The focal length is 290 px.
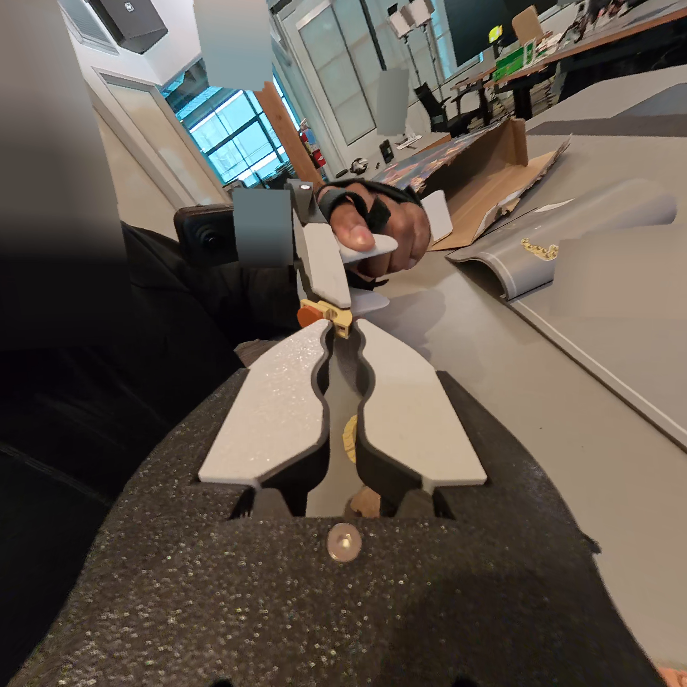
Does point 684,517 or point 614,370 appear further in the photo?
point 614,370

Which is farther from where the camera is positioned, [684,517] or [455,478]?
[684,517]

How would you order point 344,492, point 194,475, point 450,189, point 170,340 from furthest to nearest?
point 450,189 > point 170,340 > point 344,492 > point 194,475

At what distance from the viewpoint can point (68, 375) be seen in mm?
205

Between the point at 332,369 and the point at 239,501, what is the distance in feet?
0.839

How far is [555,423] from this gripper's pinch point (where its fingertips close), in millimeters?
139

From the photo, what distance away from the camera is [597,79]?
214.2cm

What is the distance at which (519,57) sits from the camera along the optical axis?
8.896ft

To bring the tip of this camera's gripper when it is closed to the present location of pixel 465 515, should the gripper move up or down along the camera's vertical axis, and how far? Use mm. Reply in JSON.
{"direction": "down", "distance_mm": 44}

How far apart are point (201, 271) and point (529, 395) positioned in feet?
1.260

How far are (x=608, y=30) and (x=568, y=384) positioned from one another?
302.1cm

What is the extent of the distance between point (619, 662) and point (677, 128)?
55.1 centimetres

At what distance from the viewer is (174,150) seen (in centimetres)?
328.7

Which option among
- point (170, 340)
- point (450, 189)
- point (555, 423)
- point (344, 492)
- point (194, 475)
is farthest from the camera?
point (450, 189)

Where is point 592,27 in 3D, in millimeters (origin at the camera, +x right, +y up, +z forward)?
(1800, 2280, 2082)

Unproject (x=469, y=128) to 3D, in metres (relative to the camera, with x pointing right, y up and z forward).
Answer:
(1.808, 3.088, 4.142)

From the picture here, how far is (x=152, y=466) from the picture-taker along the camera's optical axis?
0.213 ft

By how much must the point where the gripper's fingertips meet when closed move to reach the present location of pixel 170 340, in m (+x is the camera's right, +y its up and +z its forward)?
(-0.176, -0.006, 0.150)

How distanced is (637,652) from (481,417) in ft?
0.147

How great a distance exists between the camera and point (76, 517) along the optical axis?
17.7cm

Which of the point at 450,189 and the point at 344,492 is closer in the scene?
the point at 344,492

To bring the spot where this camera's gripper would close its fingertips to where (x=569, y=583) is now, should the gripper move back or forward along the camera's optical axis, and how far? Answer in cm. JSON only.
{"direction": "back", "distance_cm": 9.5}

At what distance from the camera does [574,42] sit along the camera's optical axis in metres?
2.071

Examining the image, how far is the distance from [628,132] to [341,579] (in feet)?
1.994

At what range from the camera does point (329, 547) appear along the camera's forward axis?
49 mm

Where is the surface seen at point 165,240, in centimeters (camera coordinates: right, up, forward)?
(-21.9, 12.6, 35.4)

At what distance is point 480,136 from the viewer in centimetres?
44.0
